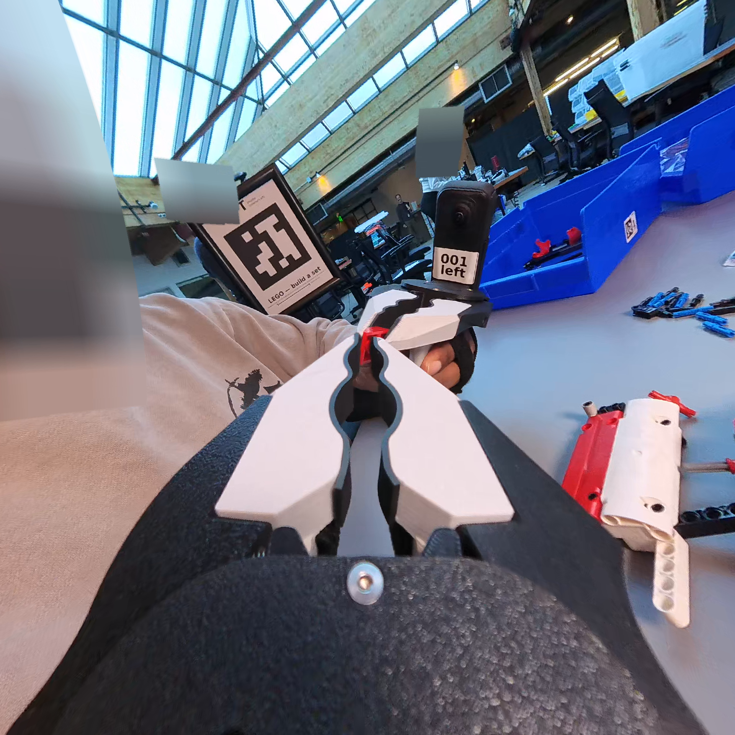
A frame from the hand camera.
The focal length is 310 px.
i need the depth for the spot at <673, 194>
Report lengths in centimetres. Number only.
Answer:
46.6
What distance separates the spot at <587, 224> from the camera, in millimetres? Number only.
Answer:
342
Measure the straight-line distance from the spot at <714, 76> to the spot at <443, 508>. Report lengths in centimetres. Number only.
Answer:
395.1
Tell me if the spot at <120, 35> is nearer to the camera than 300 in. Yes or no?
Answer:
yes
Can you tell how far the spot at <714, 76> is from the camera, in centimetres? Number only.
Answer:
224.1
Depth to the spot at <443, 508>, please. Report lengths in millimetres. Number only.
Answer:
65
